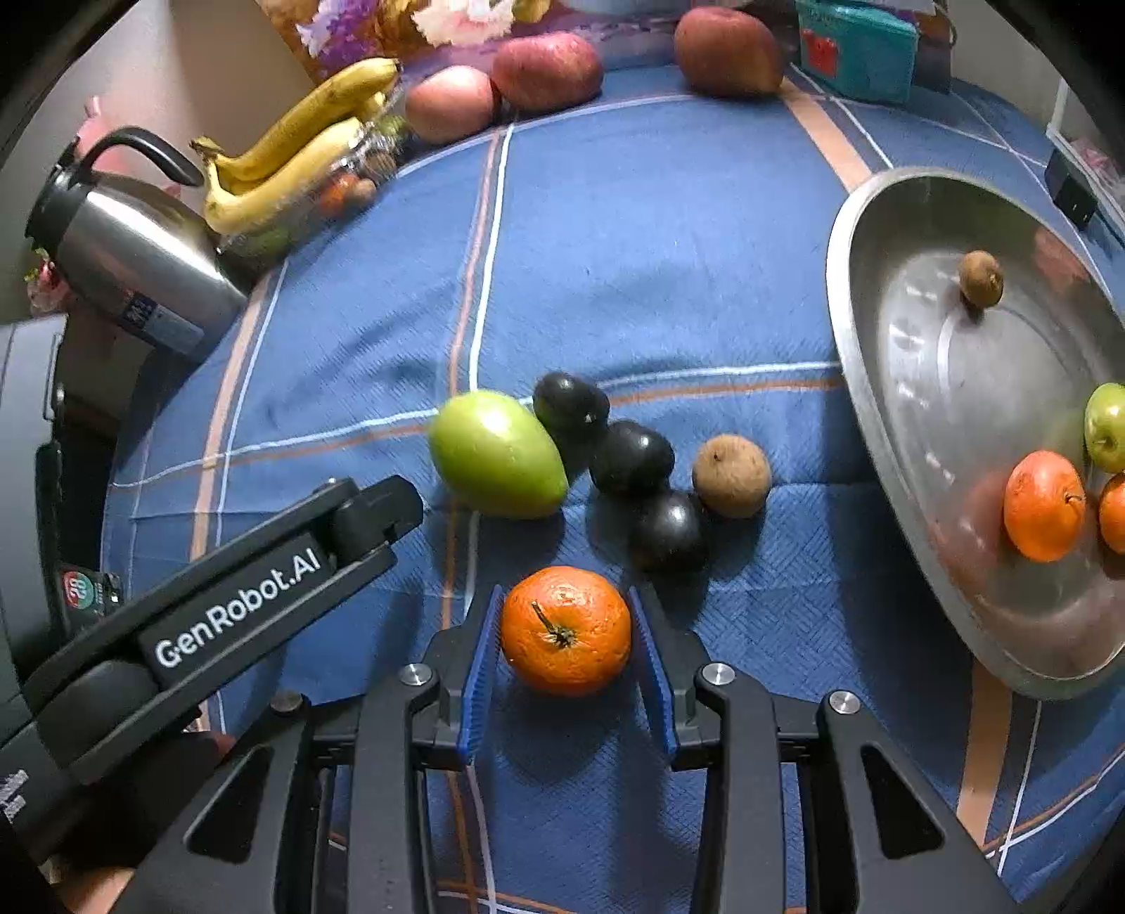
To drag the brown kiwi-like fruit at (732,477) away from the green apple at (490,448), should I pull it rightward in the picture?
yes

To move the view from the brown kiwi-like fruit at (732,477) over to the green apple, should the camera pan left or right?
left

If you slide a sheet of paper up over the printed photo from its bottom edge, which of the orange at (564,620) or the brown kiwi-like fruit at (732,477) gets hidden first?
the orange

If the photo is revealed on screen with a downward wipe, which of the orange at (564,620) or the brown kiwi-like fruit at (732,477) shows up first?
the brown kiwi-like fruit

